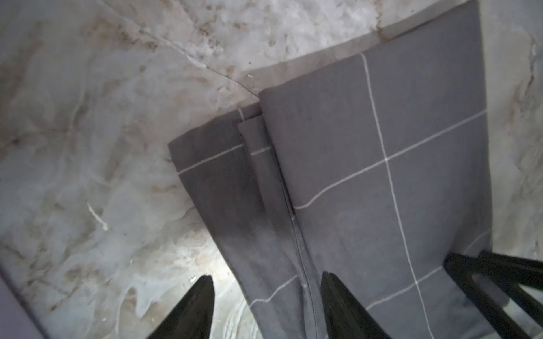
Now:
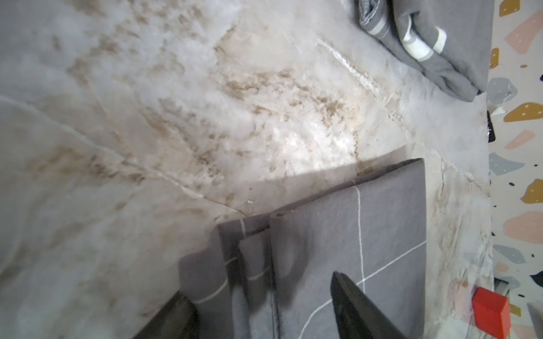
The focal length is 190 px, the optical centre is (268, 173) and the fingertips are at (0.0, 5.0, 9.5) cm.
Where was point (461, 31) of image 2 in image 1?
out of view
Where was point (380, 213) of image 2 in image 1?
[402, 81]
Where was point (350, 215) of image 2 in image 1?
[356, 86]
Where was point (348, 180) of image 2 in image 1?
[359, 52]
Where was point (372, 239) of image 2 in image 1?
[394, 113]
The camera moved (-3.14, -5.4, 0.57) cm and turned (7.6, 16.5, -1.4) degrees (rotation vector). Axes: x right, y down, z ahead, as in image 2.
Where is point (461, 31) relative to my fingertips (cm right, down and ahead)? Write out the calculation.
Match in image 1: out of view, so can't triangulate
Estimated depth ≈ 15.8 cm
Right of the camera ≈ 16.1 cm
Down from the camera ≈ -11.1 cm
Offset = (right, down, depth) - fingertips = (16.1, -11.1, 15.8) - (0.0, 5.0, 9.5) = (16.1, -16.1, 6.3) cm
If I closed now, would that point be between the fingertips? no
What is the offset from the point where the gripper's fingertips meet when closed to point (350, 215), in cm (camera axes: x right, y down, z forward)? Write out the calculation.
Match in image 1: (356, 86)
Lens distortion: small
Without the rotation = (356, 86) rotated by (-7.6, -16.5, 1.4) degrees = (295, 122)
Parallax in y = 122 - 215 = -93 px
Pixels from centre = 122 - 173 = -51 px
Depth = (focal length × move down - pixels from centre × move ahead) / parallax = (190 × (-5.4) - (-51) × 0.57) / (-93) = (-1026 - (-29.07)) / (-93) = -996.93 / (-93) = 10.7 cm
Right of the camera ≈ 4.7 cm
Down from the camera ≈ 2.2 cm
Offset = (right, down, depth) - fingertips = (4.7, 2.2, 10.7) - (0.0, 5.0, 9.5) = (4.7, -2.8, 1.2) cm
If I closed now, would that point be between the fingertips? no
